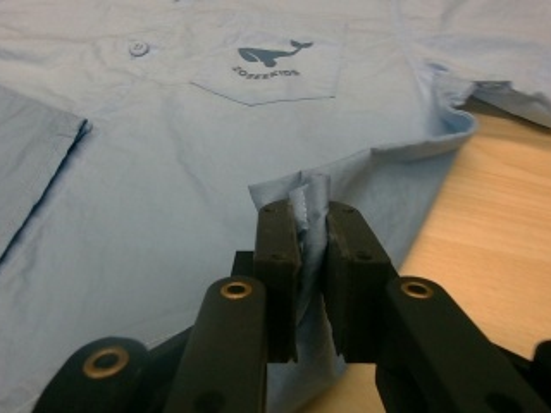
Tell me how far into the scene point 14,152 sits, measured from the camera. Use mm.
about 190 millimeters
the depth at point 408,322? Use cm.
about 6.2 centimeters
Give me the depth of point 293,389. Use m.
about 0.101 meters
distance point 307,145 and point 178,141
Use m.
about 0.067 meters
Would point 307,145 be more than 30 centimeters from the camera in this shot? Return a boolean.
false
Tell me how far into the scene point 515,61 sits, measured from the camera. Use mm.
about 234 millimeters
